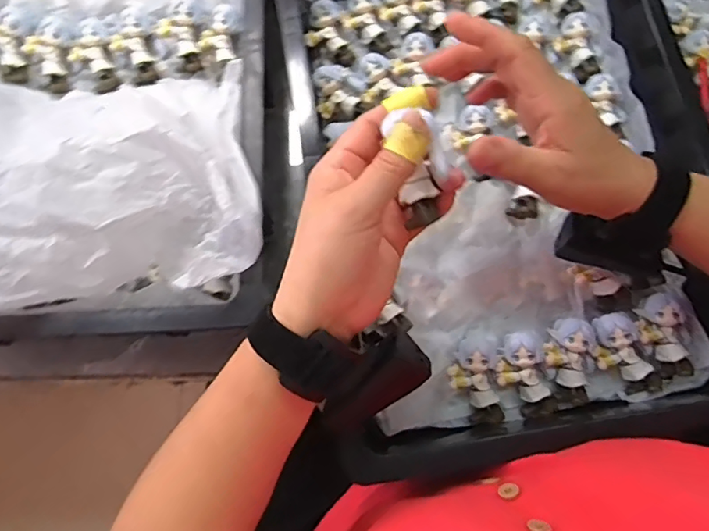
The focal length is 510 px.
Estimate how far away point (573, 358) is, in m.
0.38
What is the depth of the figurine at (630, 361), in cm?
38.9
